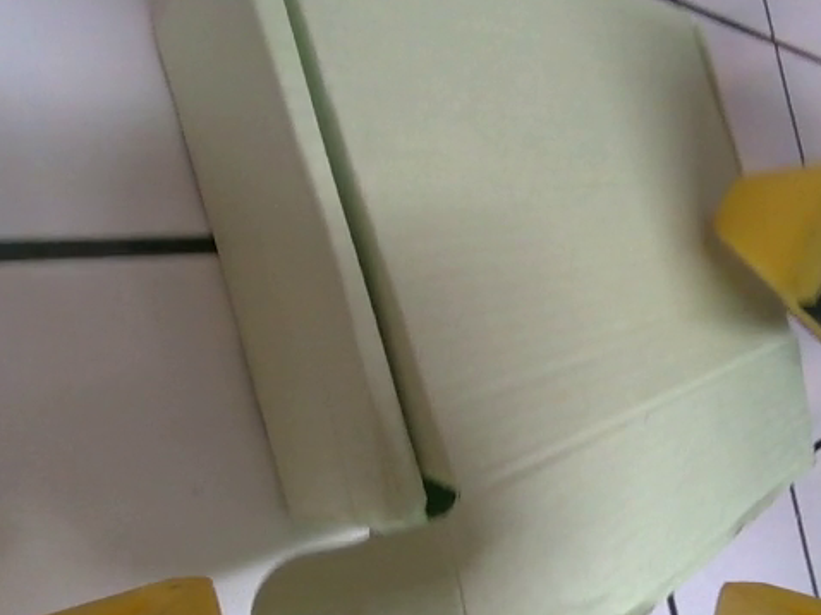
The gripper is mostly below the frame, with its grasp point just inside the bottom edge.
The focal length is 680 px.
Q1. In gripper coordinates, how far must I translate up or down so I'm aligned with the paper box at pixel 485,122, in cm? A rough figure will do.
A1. up by 6

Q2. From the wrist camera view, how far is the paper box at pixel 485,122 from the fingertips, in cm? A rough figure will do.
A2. 9

